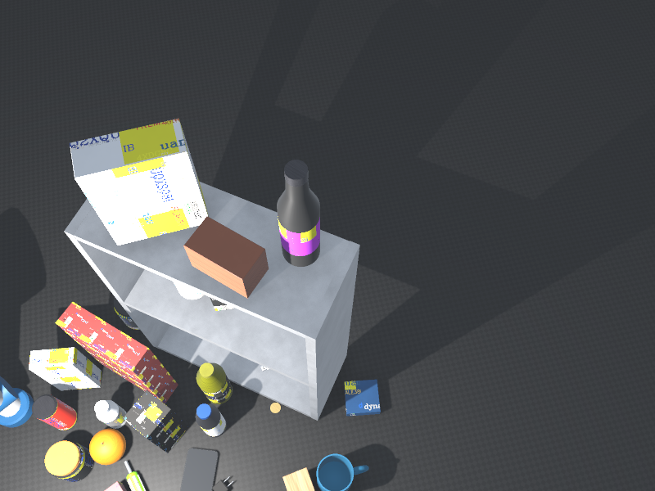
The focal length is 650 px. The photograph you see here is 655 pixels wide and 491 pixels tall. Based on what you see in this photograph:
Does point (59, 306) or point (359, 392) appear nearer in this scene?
point (359, 392)

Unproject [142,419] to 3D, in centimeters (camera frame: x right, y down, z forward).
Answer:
(-37.4, 35.1, 130.5)

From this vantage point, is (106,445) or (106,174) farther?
(106,445)

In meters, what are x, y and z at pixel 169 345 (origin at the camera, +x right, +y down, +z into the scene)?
(-0.381, 0.241, 1.558)

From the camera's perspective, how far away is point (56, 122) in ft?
6.121

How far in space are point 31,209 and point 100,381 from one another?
53.6 centimetres

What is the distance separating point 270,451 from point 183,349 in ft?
1.042

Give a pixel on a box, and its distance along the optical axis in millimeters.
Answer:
(65, 368), 1374 millimeters

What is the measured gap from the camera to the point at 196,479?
1.432 m

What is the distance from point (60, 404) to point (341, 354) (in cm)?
61.8

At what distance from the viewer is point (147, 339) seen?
5.004 feet

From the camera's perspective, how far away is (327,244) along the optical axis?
1024 mm

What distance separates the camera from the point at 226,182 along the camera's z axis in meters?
1.782

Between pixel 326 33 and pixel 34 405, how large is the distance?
134.4cm

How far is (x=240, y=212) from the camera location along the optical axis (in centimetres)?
104.8

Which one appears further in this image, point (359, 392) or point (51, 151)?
point (51, 151)

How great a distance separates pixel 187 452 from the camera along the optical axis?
1458 mm

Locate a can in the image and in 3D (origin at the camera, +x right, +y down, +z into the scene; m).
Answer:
(54, 412), at (-0.580, 0.354, 1.374)

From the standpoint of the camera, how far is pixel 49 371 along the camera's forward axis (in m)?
1.379
